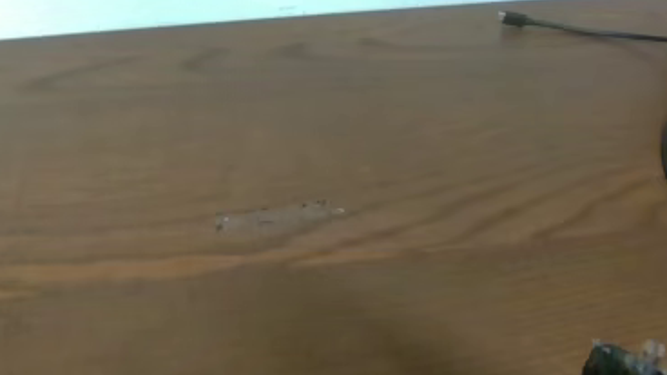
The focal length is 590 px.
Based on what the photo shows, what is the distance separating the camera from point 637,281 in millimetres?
333

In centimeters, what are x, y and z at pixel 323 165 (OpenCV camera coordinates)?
(-0.8, -1.5, 40.2)

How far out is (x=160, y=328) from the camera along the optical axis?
11.36 inches

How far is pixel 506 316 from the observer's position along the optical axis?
12.14 inches

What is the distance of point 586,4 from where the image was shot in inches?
25.07

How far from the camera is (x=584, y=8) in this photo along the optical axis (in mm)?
632

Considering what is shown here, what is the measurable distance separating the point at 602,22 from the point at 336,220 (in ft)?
1.31

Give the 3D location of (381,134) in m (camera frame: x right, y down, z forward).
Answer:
(0.034, -0.038, 0.436)

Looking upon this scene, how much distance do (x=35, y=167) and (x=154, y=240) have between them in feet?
0.39

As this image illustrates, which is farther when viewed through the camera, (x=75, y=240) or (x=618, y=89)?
(x=618, y=89)

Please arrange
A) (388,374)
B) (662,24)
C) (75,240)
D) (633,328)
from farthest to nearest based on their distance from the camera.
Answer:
(662,24) > (75,240) > (633,328) > (388,374)

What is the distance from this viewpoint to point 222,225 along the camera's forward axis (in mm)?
351

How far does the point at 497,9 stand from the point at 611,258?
35.1 cm

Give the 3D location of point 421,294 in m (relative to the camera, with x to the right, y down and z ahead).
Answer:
(0.045, 0.057, 0.317)

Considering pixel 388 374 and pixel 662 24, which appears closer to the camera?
pixel 388 374

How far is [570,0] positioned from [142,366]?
0.57 meters

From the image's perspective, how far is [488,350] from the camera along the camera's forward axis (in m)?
0.29

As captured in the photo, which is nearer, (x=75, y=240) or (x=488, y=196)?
(x=75, y=240)

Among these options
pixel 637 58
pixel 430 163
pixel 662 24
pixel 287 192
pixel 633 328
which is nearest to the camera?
pixel 633 328

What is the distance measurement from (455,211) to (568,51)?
263mm

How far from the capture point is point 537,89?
49.4 centimetres

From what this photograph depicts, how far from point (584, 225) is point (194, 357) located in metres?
0.24

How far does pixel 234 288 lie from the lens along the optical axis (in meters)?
0.31
